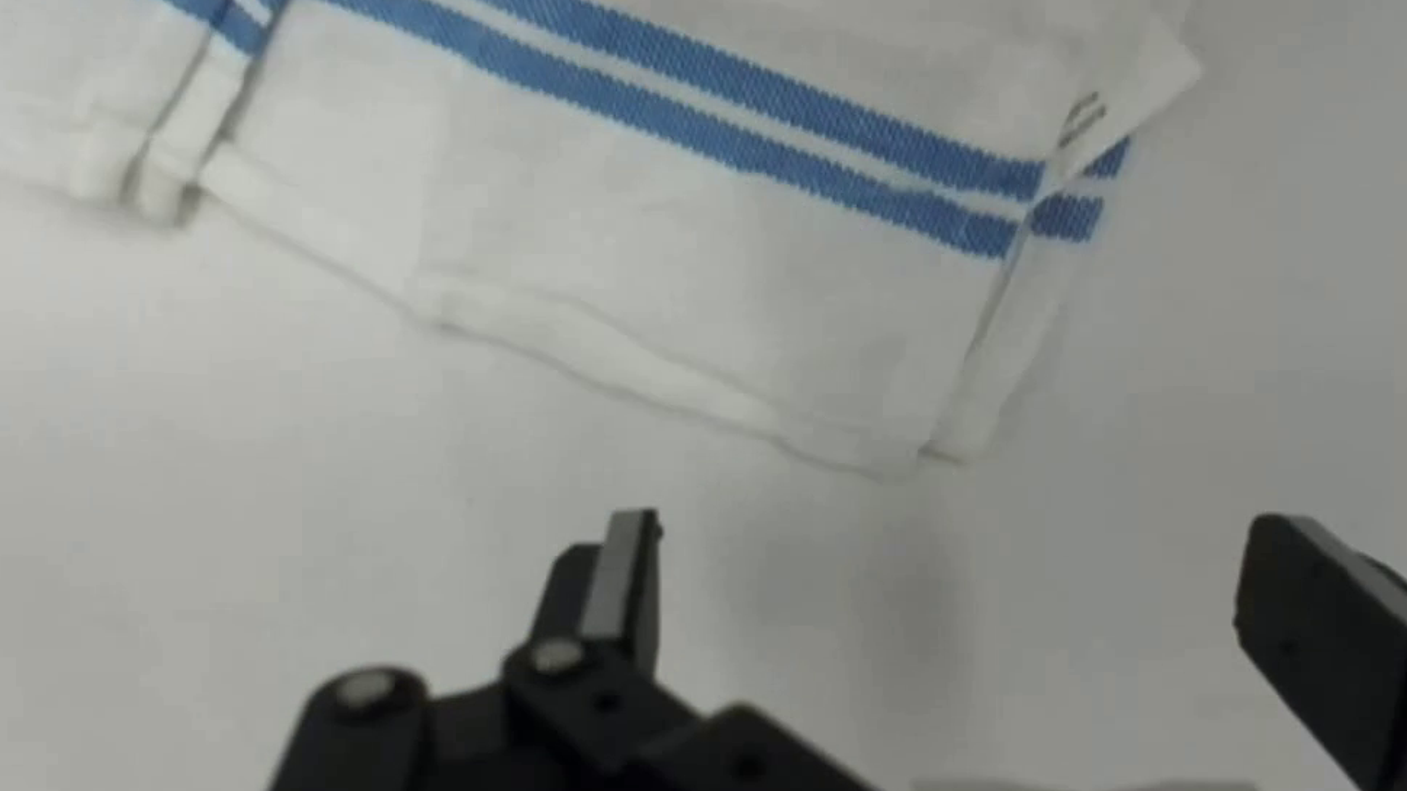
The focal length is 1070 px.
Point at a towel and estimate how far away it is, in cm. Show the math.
Position in the image: (597, 182)
Opposite edges: (47, 190), (1107, 190)
Size in pixels = 1107 - 47 = 1060 px
Physical size ~ 26.6 cm
Distance = focal length * physical size / size in pixels = 1070 * 26.6 / 1060 = 26.9 cm
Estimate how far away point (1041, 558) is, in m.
0.261
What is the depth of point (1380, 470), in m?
0.234
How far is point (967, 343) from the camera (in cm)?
24.6
